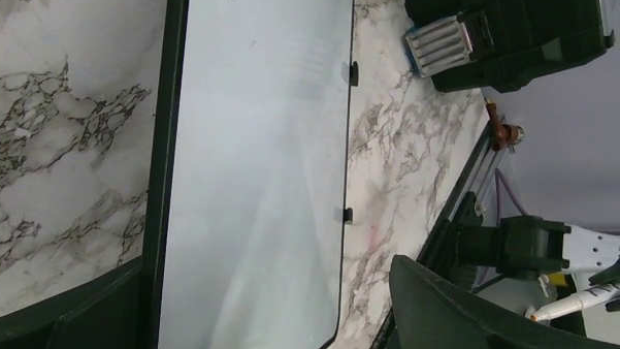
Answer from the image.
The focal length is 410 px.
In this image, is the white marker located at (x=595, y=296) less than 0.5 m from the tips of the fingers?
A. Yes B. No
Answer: A
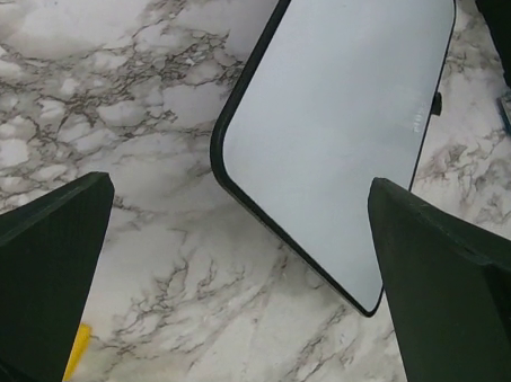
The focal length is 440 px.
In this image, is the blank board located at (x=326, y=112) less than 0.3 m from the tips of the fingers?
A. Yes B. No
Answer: A
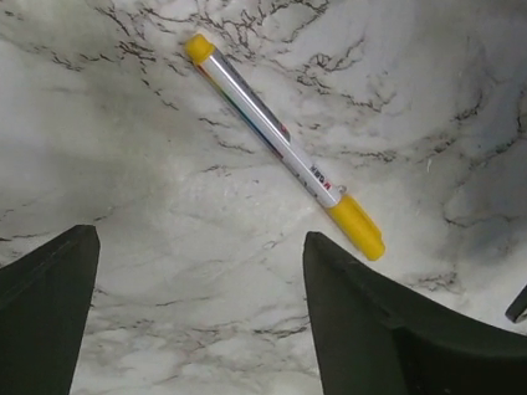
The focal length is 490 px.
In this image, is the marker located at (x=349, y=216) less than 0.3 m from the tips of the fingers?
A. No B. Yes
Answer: B
